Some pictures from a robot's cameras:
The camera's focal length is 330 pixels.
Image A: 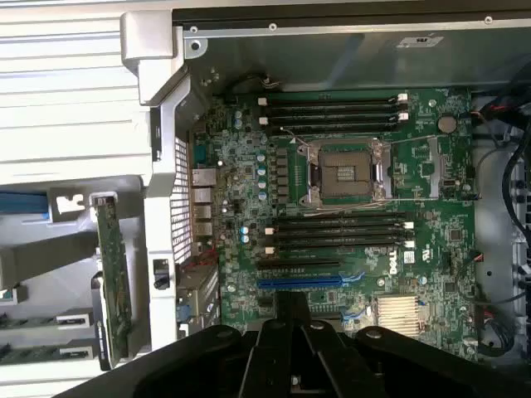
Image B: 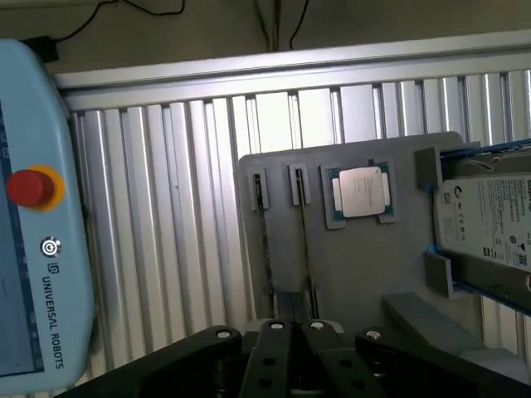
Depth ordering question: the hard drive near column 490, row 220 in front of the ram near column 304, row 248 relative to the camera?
yes

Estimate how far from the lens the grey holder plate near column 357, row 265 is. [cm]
30.2 centimetres

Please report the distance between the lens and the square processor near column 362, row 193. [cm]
28.7 centimetres

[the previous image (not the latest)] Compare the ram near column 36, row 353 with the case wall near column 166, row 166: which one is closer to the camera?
the case wall

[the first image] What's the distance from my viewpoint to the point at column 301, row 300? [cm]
13.7 centimetres

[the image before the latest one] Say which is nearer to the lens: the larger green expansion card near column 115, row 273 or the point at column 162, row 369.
the point at column 162, row 369

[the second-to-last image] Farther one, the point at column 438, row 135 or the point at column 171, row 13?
the point at column 438, row 135

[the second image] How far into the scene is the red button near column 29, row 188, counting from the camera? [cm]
24.7 centimetres

